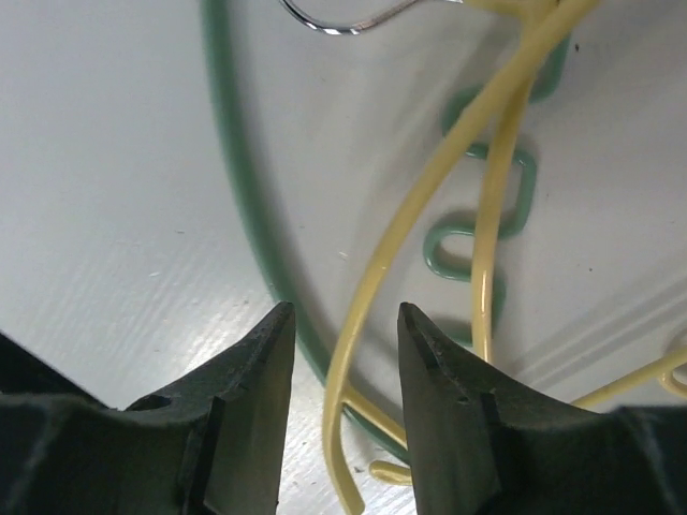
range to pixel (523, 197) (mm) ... 160
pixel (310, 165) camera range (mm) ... 173
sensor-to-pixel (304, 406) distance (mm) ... 221
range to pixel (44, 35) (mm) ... 176
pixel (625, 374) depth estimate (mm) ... 178
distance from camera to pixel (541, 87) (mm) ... 145
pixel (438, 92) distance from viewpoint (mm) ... 153
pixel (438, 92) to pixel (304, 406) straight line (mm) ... 152
